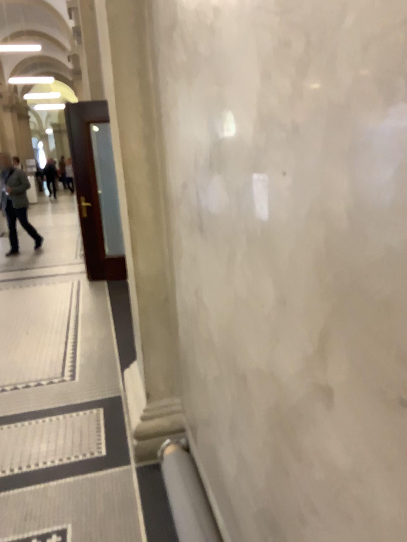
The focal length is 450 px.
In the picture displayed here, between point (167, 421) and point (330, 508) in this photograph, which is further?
point (167, 421)

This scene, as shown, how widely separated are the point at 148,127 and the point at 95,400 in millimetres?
1795

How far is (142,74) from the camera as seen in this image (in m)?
1.97

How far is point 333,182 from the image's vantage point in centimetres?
62

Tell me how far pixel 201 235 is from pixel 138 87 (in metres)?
0.94

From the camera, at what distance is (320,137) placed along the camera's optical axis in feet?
2.11

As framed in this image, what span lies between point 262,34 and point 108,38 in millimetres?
1370

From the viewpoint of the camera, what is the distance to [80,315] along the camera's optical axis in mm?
4531

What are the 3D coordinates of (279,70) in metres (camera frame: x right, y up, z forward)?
(0.12, 0.33, 0.74)

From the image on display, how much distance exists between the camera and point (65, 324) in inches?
171

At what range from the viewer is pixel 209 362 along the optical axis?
149cm

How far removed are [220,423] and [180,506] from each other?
0.61 m

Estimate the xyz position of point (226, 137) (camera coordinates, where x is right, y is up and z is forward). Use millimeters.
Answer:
(53, 310, 1054)

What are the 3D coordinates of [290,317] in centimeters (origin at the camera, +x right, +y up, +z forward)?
(16, -9, 82)

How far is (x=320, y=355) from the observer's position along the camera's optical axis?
721mm

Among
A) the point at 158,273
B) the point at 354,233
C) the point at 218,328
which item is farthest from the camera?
the point at 158,273

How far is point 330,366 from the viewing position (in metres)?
0.69

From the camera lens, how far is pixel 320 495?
781mm

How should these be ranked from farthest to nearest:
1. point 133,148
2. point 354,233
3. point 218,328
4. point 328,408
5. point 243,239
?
point 133,148 > point 218,328 > point 243,239 > point 328,408 > point 354,233

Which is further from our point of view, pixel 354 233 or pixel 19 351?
pixel 19 351

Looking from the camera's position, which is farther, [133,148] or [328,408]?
[133,148]

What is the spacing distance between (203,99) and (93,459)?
1919mm

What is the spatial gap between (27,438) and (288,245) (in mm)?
2329
